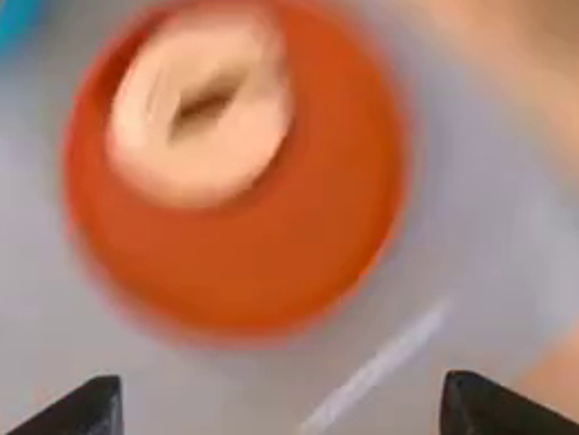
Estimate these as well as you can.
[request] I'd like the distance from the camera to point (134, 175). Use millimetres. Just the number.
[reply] 421
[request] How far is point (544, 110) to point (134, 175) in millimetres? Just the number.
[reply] 226
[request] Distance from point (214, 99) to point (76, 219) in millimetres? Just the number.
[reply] 109
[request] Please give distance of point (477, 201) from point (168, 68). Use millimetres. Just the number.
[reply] 187
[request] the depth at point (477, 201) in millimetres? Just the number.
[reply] 399
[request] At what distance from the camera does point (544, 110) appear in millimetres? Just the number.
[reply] 396
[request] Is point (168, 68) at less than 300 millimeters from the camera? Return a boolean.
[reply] False
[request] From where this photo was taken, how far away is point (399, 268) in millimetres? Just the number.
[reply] 404
